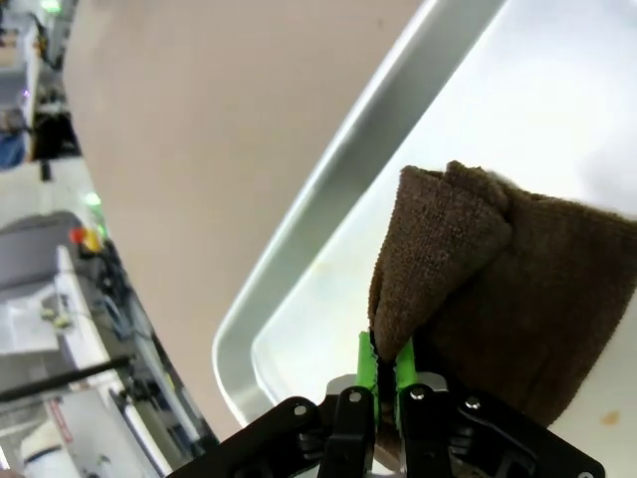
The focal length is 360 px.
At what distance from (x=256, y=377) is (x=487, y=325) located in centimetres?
18.8

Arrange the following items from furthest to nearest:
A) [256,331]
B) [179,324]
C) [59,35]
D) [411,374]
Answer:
[59,35] > [179,324] > [256,331] > [411,374]

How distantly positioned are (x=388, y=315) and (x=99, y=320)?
0.933m

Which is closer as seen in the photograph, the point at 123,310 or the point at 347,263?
the point at 347,263

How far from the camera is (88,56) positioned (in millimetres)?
444

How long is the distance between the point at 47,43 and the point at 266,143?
2025mm

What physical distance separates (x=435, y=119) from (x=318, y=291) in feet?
0.365

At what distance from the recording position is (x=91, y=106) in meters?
0.439

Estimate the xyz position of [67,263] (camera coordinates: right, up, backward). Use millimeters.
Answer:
(-707, -38, -880)

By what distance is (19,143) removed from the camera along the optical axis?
1753 millimetres

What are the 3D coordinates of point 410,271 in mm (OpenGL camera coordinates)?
(34, -7, -125)

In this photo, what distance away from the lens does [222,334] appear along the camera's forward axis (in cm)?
23.1

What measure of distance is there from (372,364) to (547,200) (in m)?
0.087

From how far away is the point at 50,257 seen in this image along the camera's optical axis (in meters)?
2.682

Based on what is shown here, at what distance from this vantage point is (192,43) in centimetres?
24.7

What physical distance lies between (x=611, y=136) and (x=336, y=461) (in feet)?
0.456

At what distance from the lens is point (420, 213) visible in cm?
12.8

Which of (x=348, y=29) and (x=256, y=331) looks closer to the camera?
(x=348, y=29)

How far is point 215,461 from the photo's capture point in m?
0.076

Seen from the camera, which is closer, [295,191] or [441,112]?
[441,112]

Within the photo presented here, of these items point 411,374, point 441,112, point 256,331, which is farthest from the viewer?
point 256,331

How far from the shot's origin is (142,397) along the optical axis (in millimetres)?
695

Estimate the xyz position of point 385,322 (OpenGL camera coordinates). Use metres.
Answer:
(0.026, -0.025, -0.125)
